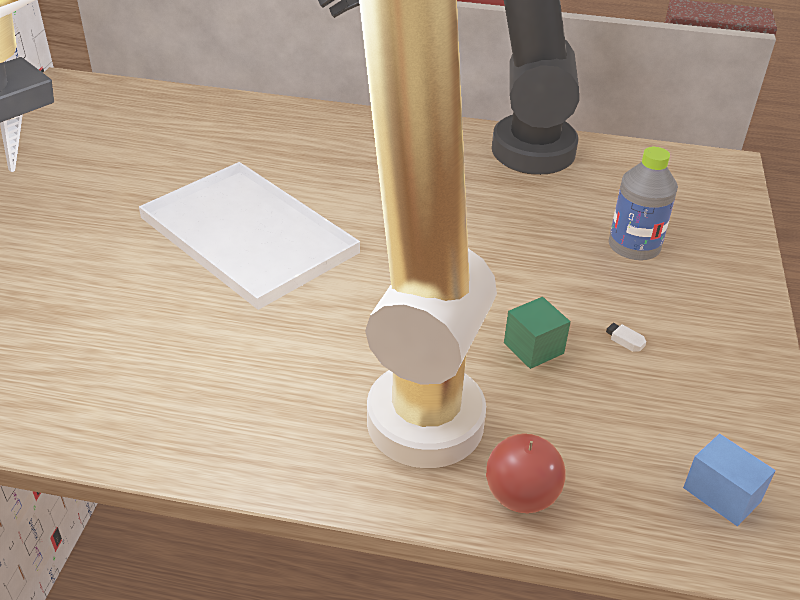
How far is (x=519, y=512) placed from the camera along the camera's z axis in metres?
0.819

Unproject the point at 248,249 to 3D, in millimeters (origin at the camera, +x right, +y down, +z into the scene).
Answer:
(-185, -62, 1115)

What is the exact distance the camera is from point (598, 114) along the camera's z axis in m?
1.511

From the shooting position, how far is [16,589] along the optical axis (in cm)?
160.9

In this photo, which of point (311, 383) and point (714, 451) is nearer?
point (714, 451)

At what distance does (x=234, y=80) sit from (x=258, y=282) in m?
0.659

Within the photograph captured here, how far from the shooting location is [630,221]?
1.095m

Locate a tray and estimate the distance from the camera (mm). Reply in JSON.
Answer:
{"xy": [250, 233], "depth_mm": 1140}

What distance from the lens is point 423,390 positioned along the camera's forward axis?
2.729 ft

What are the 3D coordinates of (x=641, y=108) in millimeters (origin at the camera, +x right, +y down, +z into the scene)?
(394, -312, 1490)

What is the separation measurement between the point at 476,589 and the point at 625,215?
946 millimetres

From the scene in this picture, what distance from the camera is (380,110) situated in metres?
0.670

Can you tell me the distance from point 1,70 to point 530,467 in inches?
23.79

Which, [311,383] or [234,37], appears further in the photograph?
[234,37]

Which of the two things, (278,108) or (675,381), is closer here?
(675,381)

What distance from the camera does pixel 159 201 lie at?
116.9cm

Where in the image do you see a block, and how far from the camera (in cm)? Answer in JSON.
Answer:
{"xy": [728, 479], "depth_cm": 81.2}

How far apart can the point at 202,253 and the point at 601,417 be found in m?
0.510

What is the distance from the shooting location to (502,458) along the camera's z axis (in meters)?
0.808
